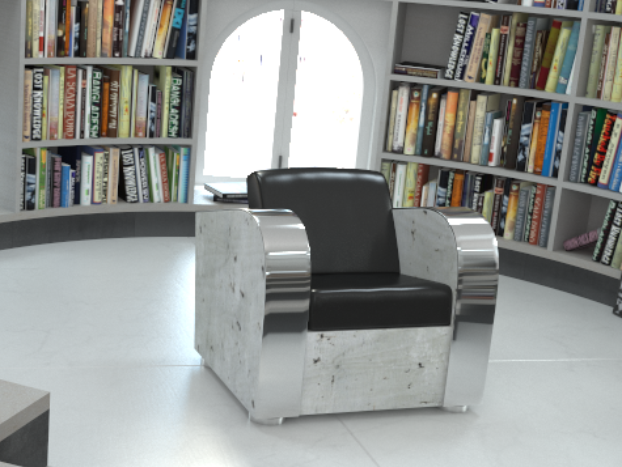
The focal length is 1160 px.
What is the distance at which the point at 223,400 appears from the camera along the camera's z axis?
3857 mm

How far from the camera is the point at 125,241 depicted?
574 cm

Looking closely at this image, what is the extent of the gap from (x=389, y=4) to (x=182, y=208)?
4.91ft

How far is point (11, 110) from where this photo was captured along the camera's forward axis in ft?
17.4

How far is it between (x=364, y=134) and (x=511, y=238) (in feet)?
3.49

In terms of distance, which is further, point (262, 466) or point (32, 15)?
point (32, 15)

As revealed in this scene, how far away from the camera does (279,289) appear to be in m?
3.57

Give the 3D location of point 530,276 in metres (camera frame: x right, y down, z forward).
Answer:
(1.04, 0.21, 5.69)

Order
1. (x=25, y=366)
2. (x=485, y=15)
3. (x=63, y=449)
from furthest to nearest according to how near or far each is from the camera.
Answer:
(x=485, y=15) > (x=25, y=366) > (x=63, y=449)

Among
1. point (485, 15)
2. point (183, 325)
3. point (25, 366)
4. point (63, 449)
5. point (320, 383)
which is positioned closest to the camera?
point (63, 449)

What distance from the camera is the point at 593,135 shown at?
5.46 metres

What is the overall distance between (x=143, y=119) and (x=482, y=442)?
2691 mm

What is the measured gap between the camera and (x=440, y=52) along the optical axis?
6.02 m

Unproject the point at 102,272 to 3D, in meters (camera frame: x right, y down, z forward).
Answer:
(-0.94, 0.18, 5.17)

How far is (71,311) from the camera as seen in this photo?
4.59 m

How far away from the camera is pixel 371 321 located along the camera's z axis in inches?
147

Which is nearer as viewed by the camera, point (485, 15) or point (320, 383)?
point (320, 383)

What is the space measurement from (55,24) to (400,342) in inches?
99.8

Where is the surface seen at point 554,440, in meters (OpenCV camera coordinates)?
(0.78, 0.67, 3.83)

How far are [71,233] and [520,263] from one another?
218 centimetres

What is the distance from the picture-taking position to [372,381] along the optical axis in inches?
149

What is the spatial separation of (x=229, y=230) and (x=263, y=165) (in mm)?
28155
